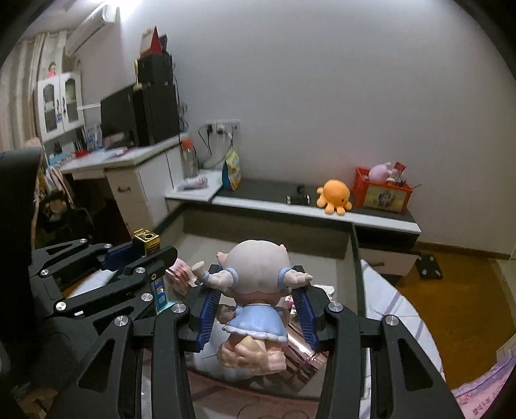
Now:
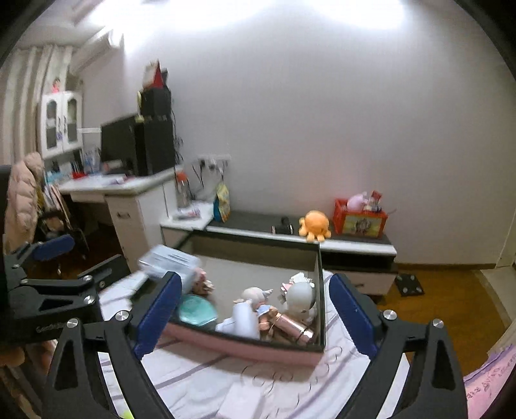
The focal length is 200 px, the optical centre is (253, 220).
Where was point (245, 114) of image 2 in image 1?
[255, 75]
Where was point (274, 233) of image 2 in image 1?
[289, 204]
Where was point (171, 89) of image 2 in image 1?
[171, 54]
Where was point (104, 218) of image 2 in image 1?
[109, 194]
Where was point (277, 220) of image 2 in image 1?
[293, 189]
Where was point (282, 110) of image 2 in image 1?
[296, 70]
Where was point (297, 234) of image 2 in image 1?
[314, 204]
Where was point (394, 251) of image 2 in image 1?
[418, 230]
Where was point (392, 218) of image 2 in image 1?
[416, 193]
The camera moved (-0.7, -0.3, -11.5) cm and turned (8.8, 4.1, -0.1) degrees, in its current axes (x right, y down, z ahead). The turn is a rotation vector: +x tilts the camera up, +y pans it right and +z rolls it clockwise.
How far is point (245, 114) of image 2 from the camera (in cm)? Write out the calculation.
Same point in image 1: (255, 75)
Lens distortion: too large to triangulate
Depth ≈ 114.9 cm
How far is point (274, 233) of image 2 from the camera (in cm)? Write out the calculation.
Same point in image 1: (289, 204)
Lens distortion: small
With the camera's turn undone = (289, 204) rotated by (-8.8, -4.1, 0.1) degrees = (274, 235)
Disparity in y = 235 - 233 = 2 px, too small to triangulate
Depth ≈ 111.8 cm
